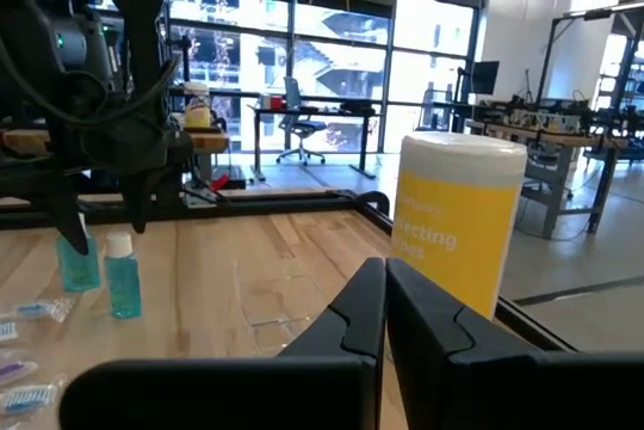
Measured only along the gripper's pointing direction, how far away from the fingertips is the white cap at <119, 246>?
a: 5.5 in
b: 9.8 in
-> b
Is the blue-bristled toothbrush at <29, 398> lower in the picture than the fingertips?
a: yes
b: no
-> a
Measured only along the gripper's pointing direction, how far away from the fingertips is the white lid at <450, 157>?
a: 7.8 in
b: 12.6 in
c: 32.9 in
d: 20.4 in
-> a
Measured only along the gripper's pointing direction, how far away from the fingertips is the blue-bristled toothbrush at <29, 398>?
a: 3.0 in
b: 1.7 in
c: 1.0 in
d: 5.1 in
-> d
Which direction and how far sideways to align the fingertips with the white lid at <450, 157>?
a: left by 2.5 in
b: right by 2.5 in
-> b
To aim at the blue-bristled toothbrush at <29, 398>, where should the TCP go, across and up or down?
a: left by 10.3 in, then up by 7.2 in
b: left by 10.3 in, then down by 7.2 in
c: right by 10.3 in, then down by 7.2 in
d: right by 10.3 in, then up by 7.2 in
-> b
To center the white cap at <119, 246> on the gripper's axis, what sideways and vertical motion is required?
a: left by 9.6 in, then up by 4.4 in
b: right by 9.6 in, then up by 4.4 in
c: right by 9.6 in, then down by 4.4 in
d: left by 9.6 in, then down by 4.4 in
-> d
